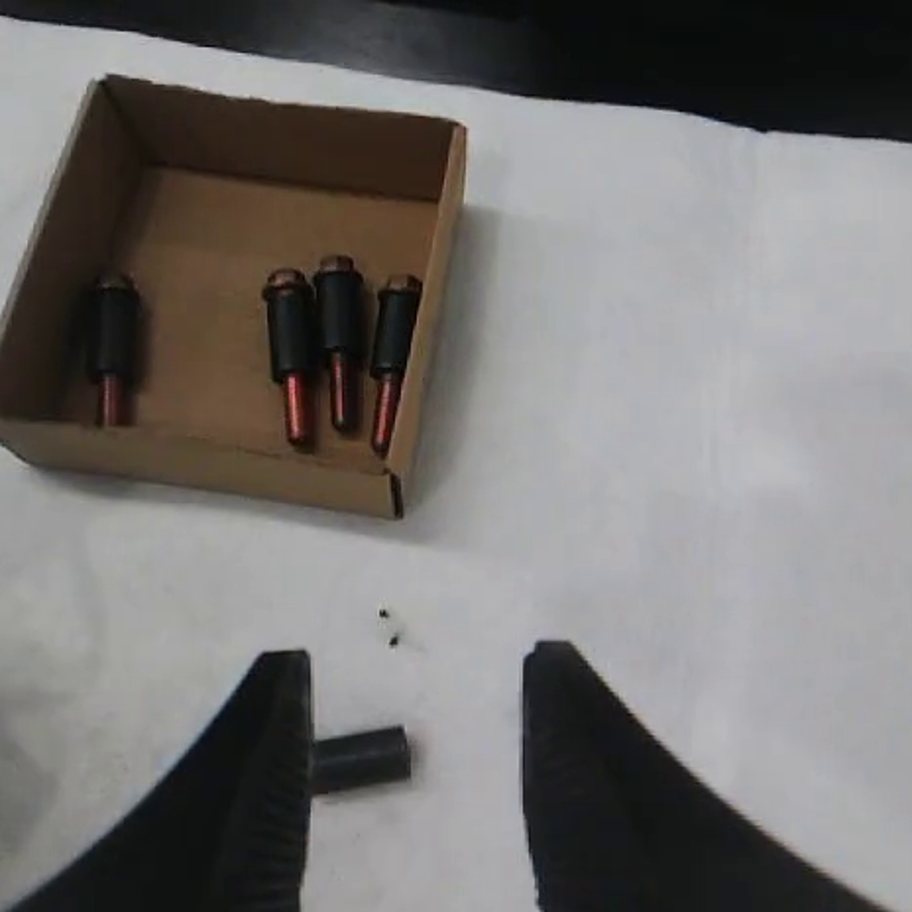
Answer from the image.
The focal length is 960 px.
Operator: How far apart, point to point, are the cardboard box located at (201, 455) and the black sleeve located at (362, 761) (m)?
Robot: Straight line: 0.11 metres.
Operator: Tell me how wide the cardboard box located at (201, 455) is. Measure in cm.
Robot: I'd estimate 15 centimetres.
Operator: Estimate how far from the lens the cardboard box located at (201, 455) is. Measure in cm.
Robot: Looks like 32 centimetres.
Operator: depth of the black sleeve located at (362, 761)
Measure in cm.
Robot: Somewhere near 31 centimetres.
